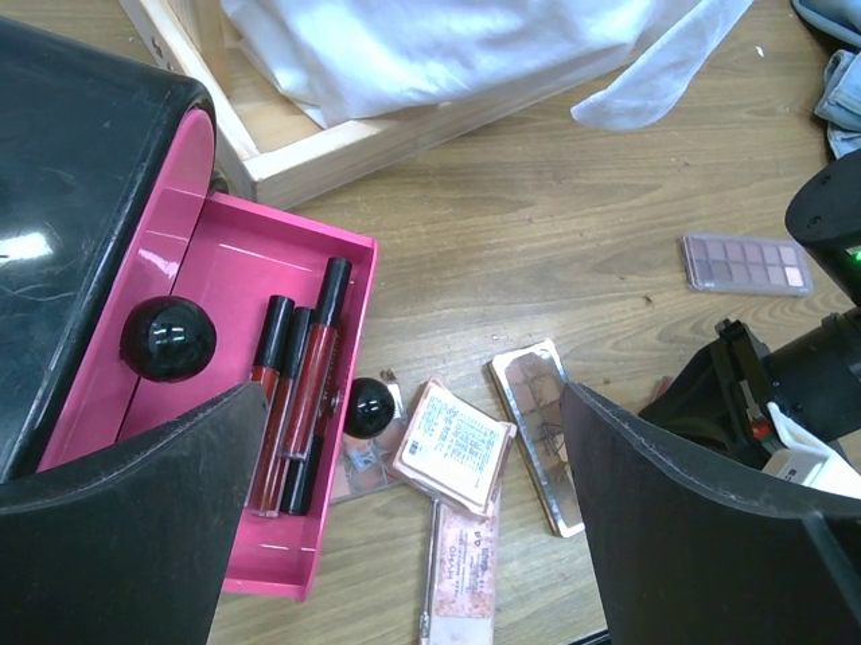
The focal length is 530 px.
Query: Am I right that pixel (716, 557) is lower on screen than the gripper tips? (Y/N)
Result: Y
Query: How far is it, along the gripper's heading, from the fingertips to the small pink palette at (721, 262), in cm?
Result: about 25.9 cm
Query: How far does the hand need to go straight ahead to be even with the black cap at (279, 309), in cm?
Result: about 9.5 cm
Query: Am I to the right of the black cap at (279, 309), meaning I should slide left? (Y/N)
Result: Y
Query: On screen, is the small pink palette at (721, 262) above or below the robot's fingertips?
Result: above
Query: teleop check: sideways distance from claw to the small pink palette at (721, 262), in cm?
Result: 26.1 cm to the right
